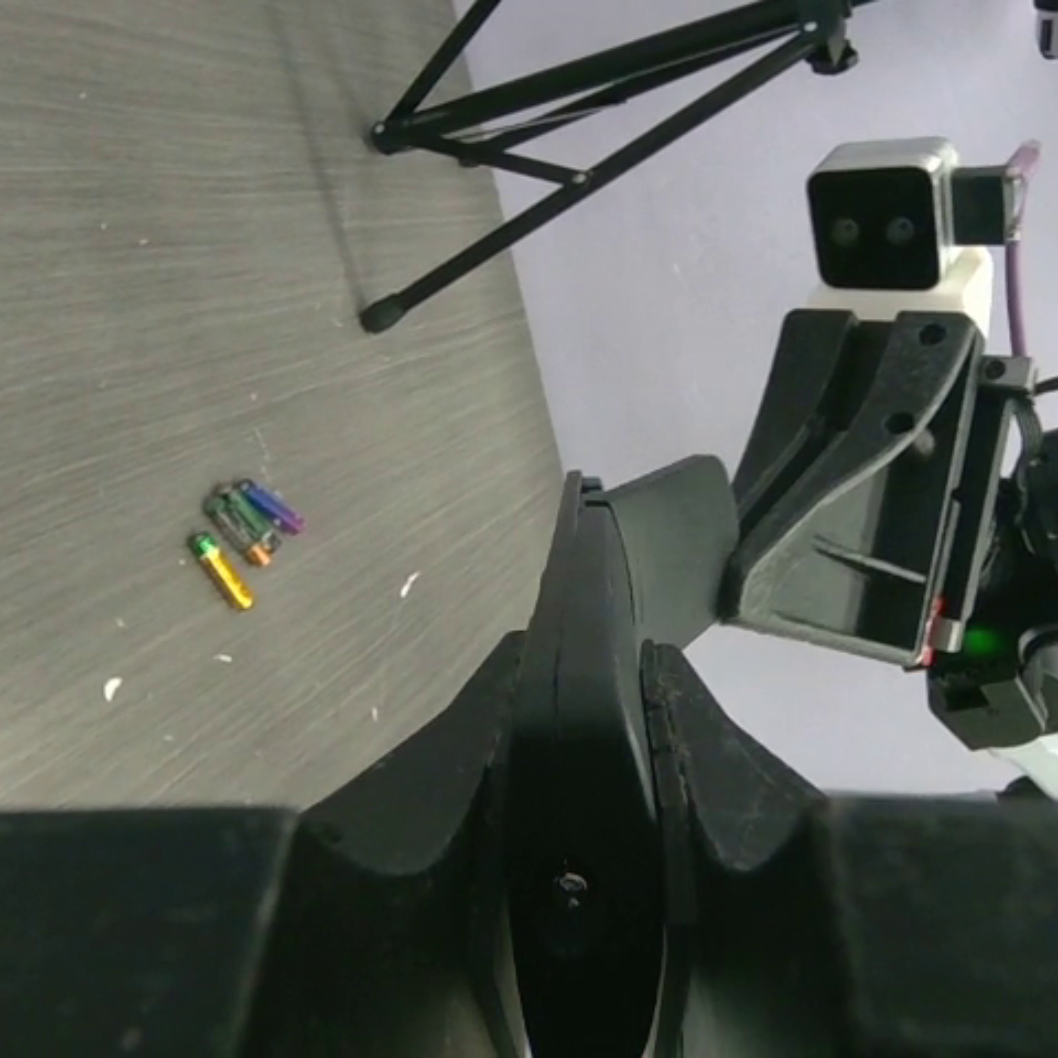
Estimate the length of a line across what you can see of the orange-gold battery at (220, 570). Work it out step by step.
True size: about 4.3 cm
Opposite edges: (197, 537), (247, 609)
Size in pixels = sqrt((247 - 197)^2 + (609 - 537)^2) = 88 px
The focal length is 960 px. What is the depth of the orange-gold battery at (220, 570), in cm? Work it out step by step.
Distance from the camera = focal length * true size / size in pixels = 960 * 4.3 / 88 = 46.9 cm
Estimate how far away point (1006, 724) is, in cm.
38.6
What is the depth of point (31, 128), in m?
0.39
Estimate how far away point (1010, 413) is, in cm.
28.7
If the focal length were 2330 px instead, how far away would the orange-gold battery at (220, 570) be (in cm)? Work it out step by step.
Distance from the camera = focal length * true size / size in pixels = 2330 * 4.3 / 88 = 113.9 cm
